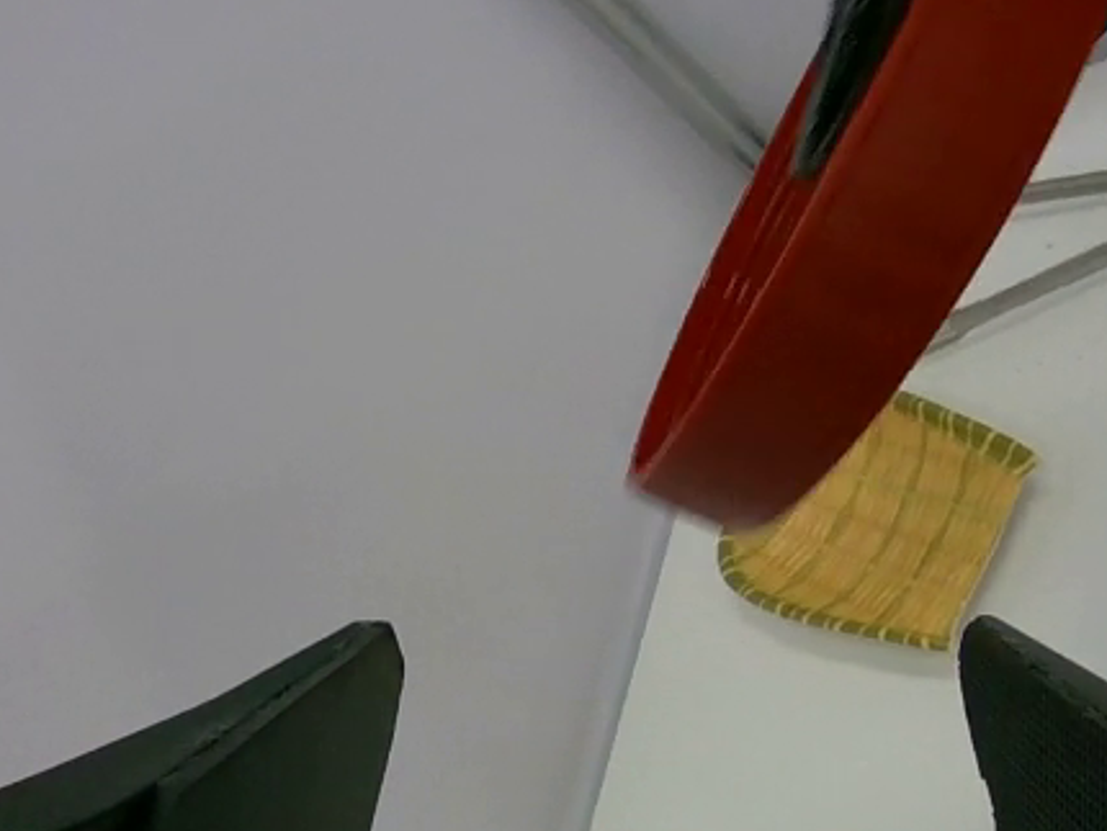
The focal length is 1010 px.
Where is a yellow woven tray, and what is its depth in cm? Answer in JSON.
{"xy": [884, 551], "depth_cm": 64.4}
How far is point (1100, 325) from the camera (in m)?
0.613
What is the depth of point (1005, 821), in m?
0.129
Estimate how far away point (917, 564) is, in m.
0.614
